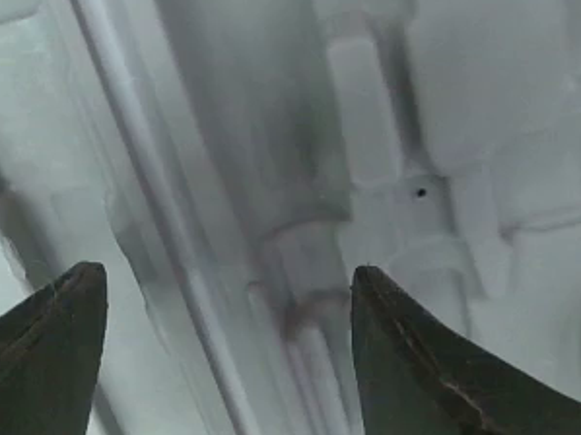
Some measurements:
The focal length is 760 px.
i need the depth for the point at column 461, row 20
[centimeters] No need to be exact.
14 centimeters
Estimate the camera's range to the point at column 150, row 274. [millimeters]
153 millimeters
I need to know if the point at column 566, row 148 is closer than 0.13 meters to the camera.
no
